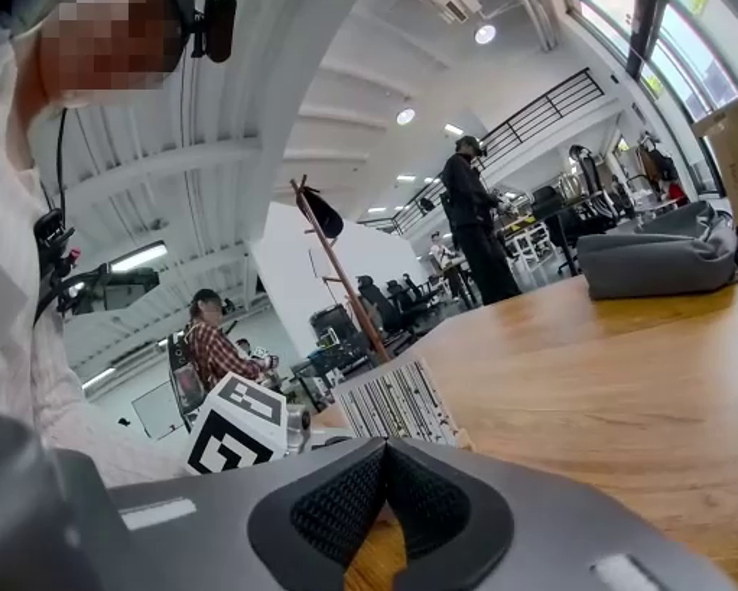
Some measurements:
Query: Checking: how far is the spot at column 393, row 402 from my camera right now? Use millimeters.
Result: 176
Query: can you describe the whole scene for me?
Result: it's a tilted, wide-angle view of a bright open workspace with a white ceiling, big windows and a railing up high. a dark gripper is in the foreground by a wooden table, with a grey fabric item on the table and a white cube with black markers nearby. several people are around, including one in a red plaid shirt and one standing in dark clothes, with desks and office chairs behind.
Query: Give the 3D distance separating the surface at column 480, row 369 and the surface at column 574, row 412. Use millimeters.
Result: 212
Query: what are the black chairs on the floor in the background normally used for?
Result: they're for people to sit on while working at a desk.
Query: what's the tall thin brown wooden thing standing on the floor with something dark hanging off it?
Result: a coat rack
Query: Give me the depth of the surface at column 533, row 367. Use millimeters.
Result: 266
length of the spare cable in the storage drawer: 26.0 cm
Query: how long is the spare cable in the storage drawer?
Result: the spare cable is 26.0 cm long.
Query: Is the surface at column 480, row 369 at a shallower depth than the surface at column 250, row 268? Yes or no?
Result: yes
